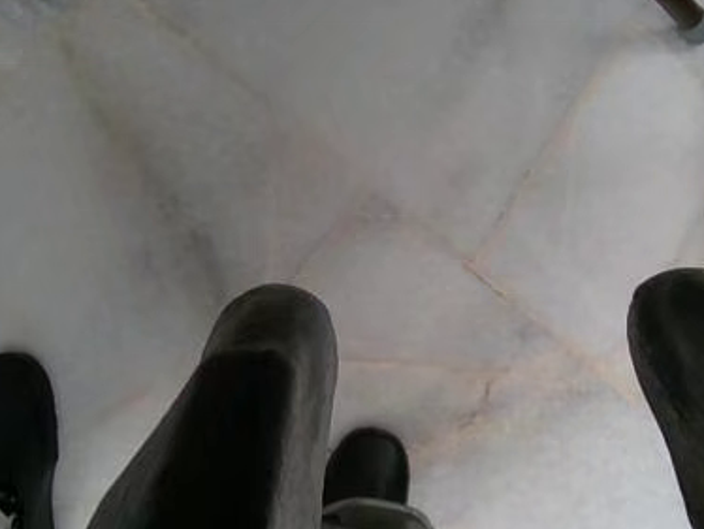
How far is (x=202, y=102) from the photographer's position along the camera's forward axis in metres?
0.66

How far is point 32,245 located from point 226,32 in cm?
24.5

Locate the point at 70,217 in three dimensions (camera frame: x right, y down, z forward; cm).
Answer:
(-23.8, -3.9, 65.7)

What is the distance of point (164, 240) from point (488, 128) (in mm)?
291

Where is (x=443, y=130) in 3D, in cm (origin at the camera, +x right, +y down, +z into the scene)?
(7.8, -11.3, 64.9)

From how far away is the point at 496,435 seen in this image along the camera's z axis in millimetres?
629

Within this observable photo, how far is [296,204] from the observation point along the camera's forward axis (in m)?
0.65

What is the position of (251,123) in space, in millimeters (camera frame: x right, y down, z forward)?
(-85, -119, 656)

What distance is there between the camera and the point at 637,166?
0.64m

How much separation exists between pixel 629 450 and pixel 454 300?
0.636 feet

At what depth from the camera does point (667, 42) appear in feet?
2.12

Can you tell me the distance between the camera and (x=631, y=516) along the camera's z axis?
2.034 ft

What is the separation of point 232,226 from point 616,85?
0.35 m

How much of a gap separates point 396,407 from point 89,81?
38.2 cm

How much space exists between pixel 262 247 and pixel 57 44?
25.0 centimetres

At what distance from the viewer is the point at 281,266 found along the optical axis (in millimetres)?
647

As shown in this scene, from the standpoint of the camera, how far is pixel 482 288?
639 mm

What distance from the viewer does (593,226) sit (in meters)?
0.64
